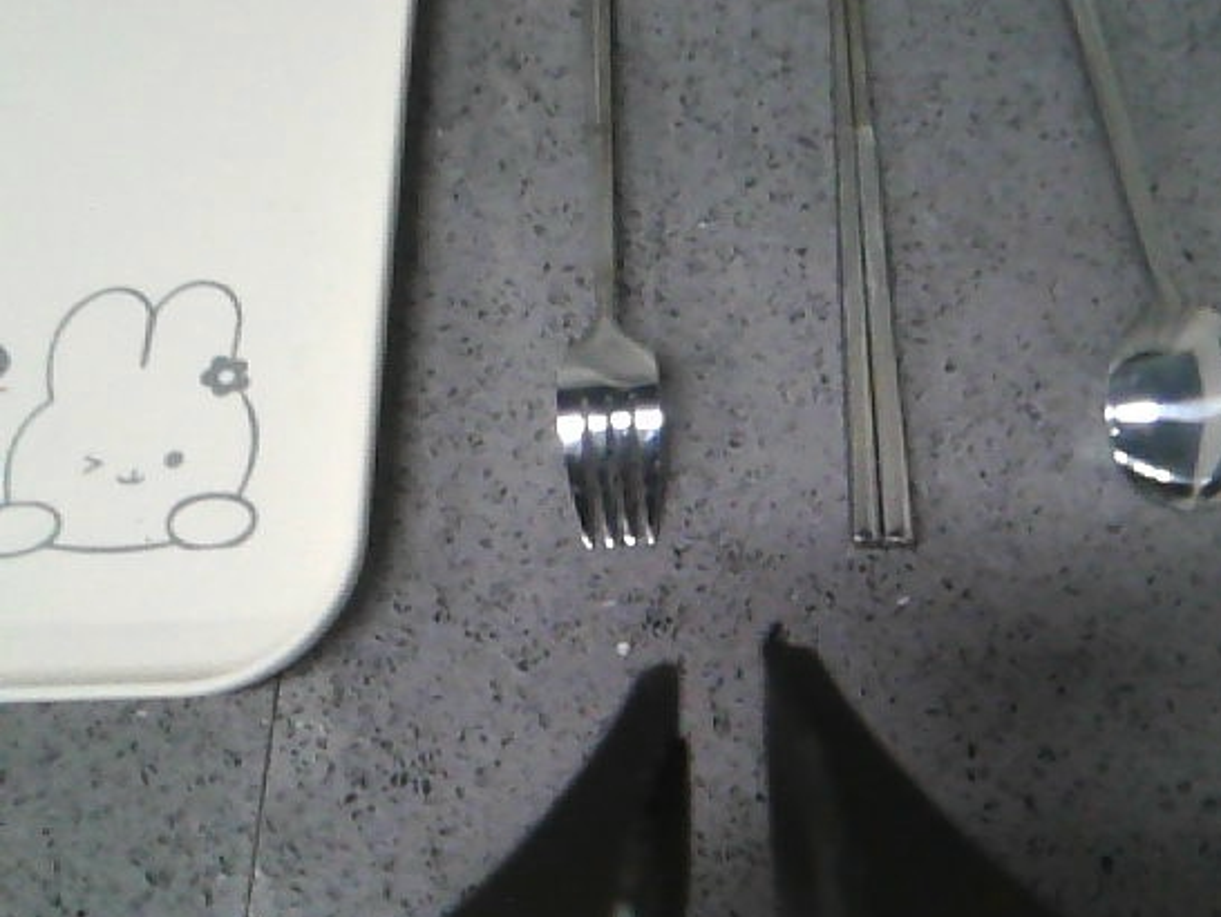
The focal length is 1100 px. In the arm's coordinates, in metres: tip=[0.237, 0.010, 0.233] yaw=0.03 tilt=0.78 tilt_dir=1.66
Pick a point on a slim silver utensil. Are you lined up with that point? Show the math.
Slim silver utensil: pixel (609, 379)
Where the gripper would land, going straight down: (773, 834)
Gap right in the picture ≈ -0.033 m
Gap up in the picture ≈ 0.100 m
Picture right, in the arm's axes = (cos(yaw), sin(yaw)) = (cos(0.03), sin(0.03)) = (1.000, 0.030)
Picture up, in the arm's axes = (-sin(yaw), cos(yaw)) = (-0.030, 1.000)
Move = gap right × picture right + gap up × picture up = -0.033 × (1.000, 0.030) + 0.100 × (-0.030, 1.000) = (-0.036, 0.099) m
Target = tip + move = (0.237, 0.010) + (-0.036, 0.099) = (0.201, 0.109) m
Distance to move = √((-0.036)² + 0.099²) = 0.105 m
Lined up (within 0.02 m)? 0.105 ≥ 0.02, so no
